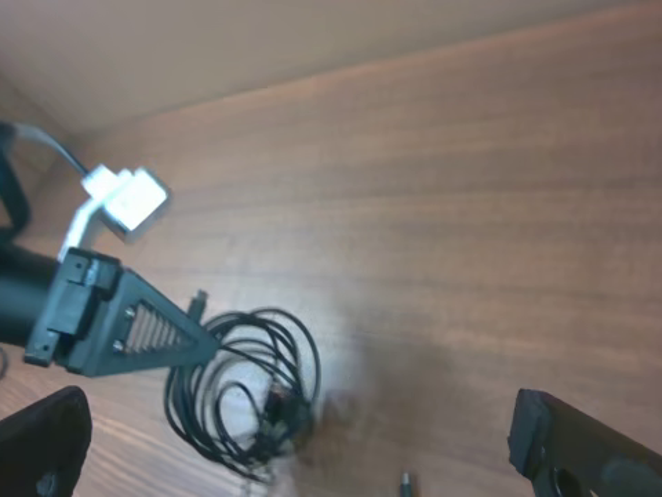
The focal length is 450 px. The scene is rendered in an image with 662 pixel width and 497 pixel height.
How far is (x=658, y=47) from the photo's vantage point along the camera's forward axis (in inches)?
16.82

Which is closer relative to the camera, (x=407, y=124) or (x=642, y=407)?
(x=642, y=407)

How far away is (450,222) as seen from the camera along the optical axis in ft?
1.391

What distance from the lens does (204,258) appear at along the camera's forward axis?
0.550m

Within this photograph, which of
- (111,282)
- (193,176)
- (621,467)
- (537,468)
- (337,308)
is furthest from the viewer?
(193,176)

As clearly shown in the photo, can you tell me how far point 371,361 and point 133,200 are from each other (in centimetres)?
23.0

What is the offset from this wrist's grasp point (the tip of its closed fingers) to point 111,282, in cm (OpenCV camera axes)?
(-12.0, -1.5, 15.3)

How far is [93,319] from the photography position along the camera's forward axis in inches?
9.69

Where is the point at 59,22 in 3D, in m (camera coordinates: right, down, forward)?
(-0.440, -0.367, 0.697)

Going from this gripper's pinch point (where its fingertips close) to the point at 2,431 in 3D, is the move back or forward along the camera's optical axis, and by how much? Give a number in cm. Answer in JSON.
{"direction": "back", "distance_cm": 2.7}

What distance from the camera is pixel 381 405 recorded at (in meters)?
0.360

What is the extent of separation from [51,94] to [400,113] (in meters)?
0.736

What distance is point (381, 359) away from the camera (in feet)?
1.251

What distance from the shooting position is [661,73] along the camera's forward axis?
412 millimetres

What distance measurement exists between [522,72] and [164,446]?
531mm

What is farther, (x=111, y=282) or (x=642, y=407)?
(x=642, y=407)

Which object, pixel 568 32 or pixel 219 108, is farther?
pixel 219 108

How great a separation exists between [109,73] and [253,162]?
0.380 m

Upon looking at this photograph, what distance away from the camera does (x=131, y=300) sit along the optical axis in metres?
0.259

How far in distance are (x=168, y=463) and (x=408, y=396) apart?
0.239 metres

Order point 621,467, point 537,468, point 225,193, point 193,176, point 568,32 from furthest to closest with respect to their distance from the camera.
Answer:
point 193,176
point 225,193
point 568,32
point 537,468
point 621,467

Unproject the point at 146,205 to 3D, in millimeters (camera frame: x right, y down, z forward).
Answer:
(-116, -27, 275)

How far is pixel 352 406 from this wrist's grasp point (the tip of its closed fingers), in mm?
292

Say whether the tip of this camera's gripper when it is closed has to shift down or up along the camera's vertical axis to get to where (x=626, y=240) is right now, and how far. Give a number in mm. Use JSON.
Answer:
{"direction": "up", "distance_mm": 40}

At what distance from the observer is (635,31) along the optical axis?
1.472 ft

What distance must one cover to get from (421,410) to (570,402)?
0.101 m

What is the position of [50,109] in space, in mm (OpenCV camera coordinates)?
(-594, -293, 908)
